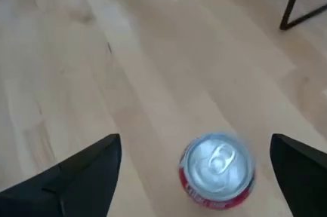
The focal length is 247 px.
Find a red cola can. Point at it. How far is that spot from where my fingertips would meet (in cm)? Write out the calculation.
Where the fingertips would meet: at (199, 146), depth ~ 10.9 cm
Red cola can: at (217, 172), depth ~ 19.0 cm
Forward = object depth - fingertip depth = 19.0 - 10.9 = 8.1 cm
Right of the fingertips ~ 2.1 cm
Down from the fingertips ~ 3.4 cm
Total distance = sqrt(forward**2 + right**2 + down**2) = sqrt(8.1**2 + 2.1**2 + 3.4**2) = 9.0 cm
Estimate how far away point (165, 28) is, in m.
0.434
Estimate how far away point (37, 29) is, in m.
0.465
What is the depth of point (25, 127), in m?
0.369
